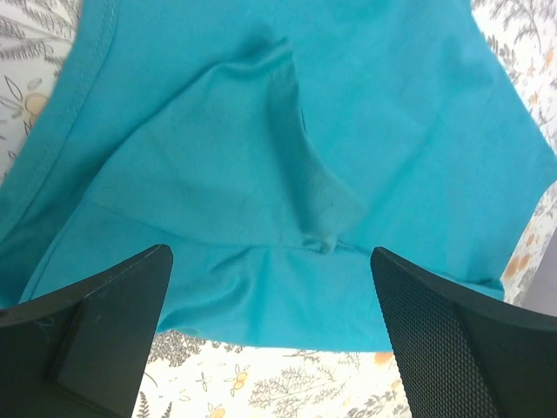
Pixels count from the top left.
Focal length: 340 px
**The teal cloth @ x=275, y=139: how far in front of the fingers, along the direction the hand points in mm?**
99 millimeters

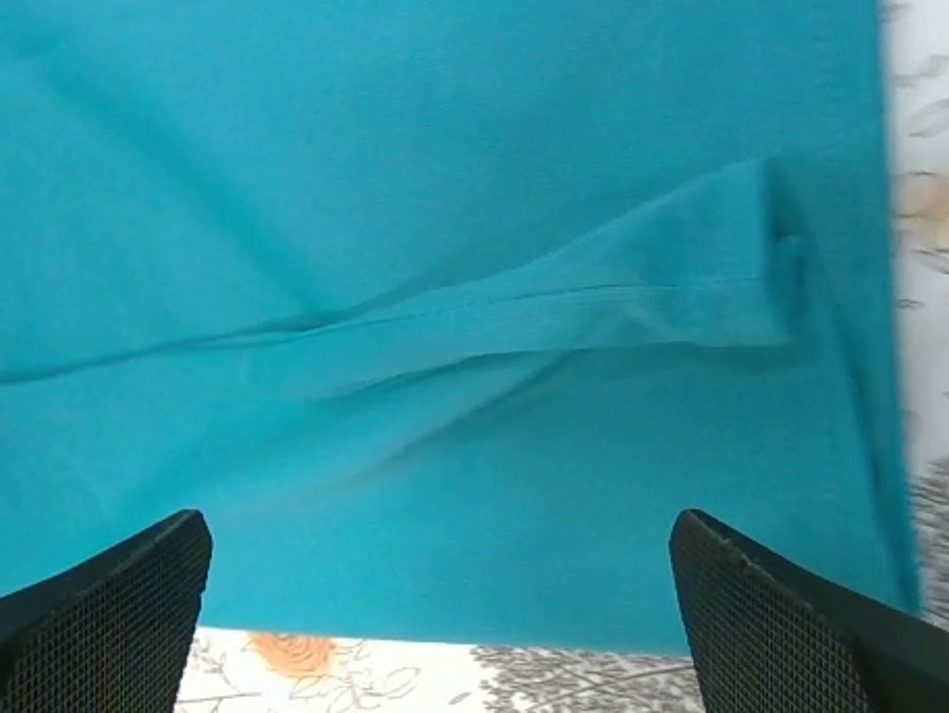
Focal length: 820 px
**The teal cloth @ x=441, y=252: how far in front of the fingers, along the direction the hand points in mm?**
91 millimeters

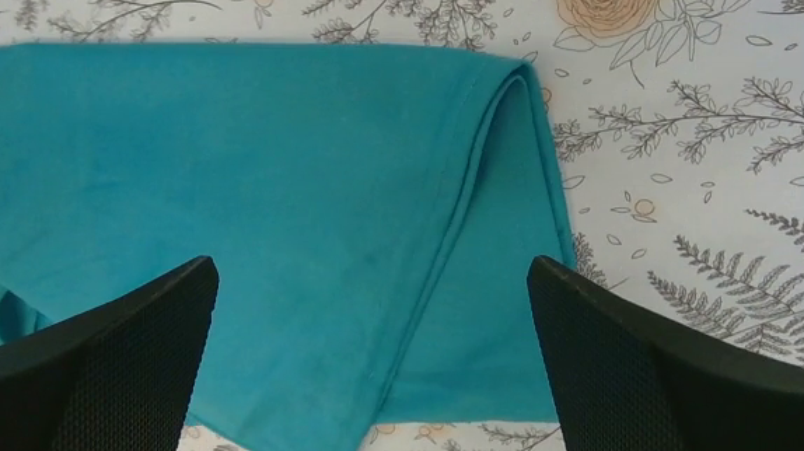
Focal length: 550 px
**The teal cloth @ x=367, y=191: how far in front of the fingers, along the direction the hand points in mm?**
95 millimeters

